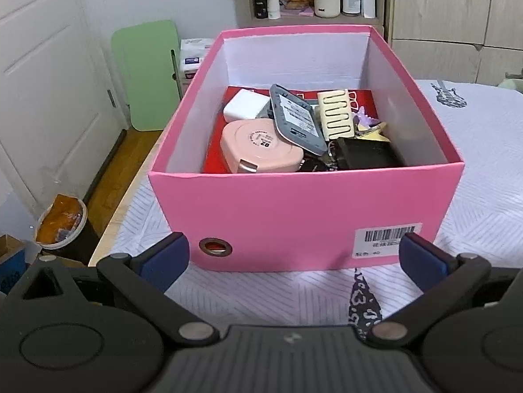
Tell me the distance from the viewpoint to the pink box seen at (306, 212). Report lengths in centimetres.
21.8 centimetres.
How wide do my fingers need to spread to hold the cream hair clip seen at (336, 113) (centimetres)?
3.6 centimetres.
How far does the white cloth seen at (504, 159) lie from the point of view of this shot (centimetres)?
36.6 centimetres.
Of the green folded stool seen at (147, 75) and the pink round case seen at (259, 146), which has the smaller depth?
The pink round case.
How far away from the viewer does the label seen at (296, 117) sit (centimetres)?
34.7 centimetres.
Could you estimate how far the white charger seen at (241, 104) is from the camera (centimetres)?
37.0 centimetres.
